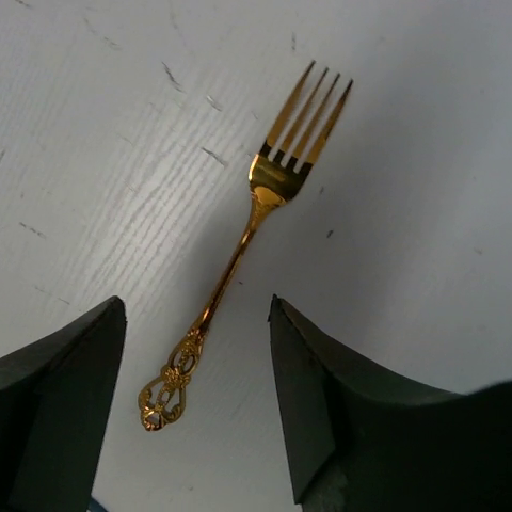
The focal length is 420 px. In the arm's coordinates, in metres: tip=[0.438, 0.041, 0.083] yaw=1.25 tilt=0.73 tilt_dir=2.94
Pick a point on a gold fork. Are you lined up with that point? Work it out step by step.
Gold fork: at (275, 181)
Spot straight below the gripper: (217, 272)
Gap right in the picture ≈ 0.028 m
Gap up in the picture ≈ 0.046 m
Picture right, in the arm's axes = (cos(yaw), sin(yaw)) = (cos(1.25), sin(1.25)) = (0.315, 0.949)
Picture up, in the arm's axes = (-sin(yaw), cos(yaw)) = (-0.949, 0.315)
Move = gap right × picture right + gap up × picture up = 0.028 × (0.315, 0.949) + 0.046 × (-0.949, 0.315) = (-0.035, 0.041) m
New position = tip + move = (0.438, 0.041) + (-0.035, 0.041) = (0.403, 0.082) m
Distance to move = √((-0.035)² + 0.041²) = 0.054 m
Lined up (within 0.02 m)? 0.054 ≥ 0.02, so no
